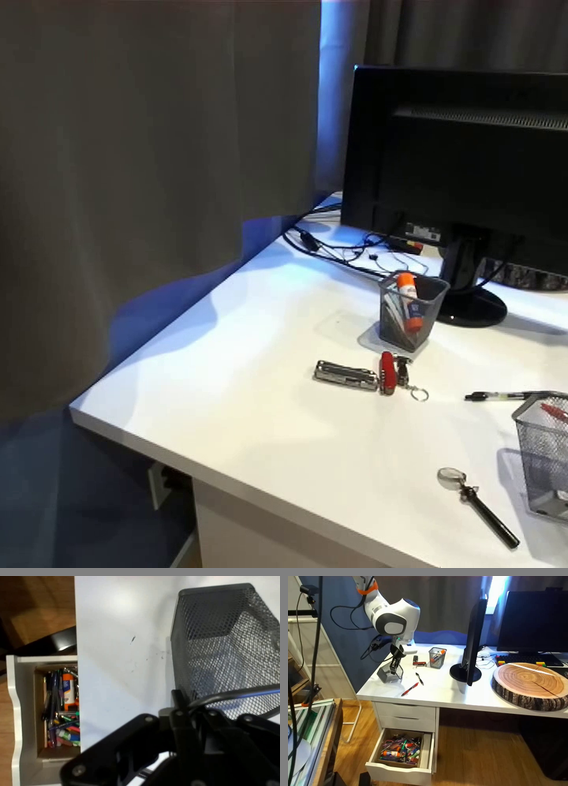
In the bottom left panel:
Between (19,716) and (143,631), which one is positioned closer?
(143,631)

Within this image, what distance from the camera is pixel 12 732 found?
97.6cm

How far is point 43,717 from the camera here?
0.556 m

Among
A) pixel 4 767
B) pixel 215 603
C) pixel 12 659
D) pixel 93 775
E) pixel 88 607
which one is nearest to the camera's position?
pixel 93 775

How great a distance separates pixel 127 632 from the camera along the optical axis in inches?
9.83

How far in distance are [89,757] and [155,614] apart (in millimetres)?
199

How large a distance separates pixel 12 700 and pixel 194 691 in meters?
0.500

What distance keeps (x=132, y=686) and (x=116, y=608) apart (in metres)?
0.092

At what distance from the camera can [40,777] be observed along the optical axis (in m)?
0.551

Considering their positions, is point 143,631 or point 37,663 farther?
point 37,663

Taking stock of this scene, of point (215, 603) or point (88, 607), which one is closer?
point (215, 603)

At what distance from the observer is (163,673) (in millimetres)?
253

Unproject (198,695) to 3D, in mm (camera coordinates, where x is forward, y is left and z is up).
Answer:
(162, -45, -11)

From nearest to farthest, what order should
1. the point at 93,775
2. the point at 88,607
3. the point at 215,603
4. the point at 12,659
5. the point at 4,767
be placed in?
the point at 93,775
the point at 215,603
the point at 88,607
the point at 12,659
the point at 4,767

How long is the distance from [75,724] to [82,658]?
37.8 cm

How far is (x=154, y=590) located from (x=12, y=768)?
50.9cm

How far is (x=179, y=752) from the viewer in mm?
88

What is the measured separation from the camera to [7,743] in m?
0.974

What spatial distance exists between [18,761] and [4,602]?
2.557ft

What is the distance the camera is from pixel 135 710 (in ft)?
0.824

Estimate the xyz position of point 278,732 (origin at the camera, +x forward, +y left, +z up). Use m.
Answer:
(0.105, -0.070, -0.026)

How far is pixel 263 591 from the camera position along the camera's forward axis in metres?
0.261

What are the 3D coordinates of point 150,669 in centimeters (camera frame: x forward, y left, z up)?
(25.2, -1.3, 1.3)
